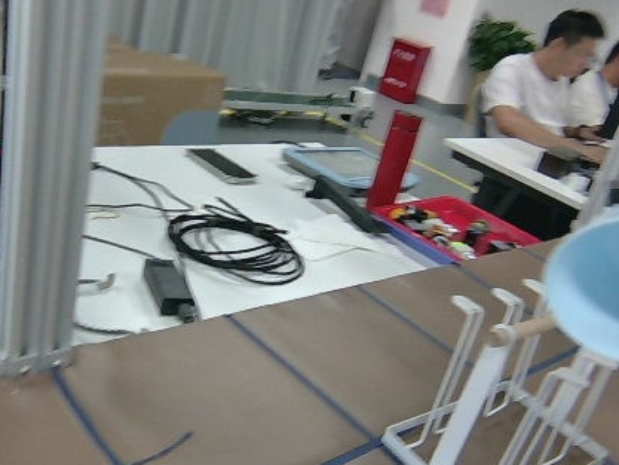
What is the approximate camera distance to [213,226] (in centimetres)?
118.3

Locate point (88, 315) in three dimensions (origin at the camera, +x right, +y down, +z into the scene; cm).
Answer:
(-27.7, 10.4, 84.5)

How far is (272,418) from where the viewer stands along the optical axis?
25.93 inches

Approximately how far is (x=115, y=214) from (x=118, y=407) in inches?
22.48

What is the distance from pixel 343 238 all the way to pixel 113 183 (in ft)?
1.43

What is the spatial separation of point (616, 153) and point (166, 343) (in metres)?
1.02

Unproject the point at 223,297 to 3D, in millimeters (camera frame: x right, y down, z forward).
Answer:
(-124, 94, 985)

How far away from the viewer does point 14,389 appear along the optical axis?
1.915 ft

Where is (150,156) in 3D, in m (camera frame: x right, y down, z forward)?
(-0.328, -0.156, 1.413)

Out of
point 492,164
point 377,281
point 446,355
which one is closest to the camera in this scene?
point 446,355

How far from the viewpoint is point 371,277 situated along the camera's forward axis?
1.19 meters

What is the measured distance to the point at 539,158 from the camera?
88.50 inches

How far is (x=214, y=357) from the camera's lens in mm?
718

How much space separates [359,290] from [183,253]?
0.953 ft

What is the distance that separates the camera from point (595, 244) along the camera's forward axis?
0.36 m

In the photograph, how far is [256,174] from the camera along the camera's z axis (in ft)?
4.90

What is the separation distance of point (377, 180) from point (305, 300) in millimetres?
617

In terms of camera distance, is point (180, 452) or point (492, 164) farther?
point (492, 164)

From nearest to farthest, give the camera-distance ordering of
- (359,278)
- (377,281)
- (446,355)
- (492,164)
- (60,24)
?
(60,24), (446,355), (377,281), (359,278), (492,164)

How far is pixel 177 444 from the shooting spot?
0.59 m

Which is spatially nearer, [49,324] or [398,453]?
[49,324]

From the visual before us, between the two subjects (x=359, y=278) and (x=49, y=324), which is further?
(x=359, y=278)

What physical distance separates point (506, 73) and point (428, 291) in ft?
6.62
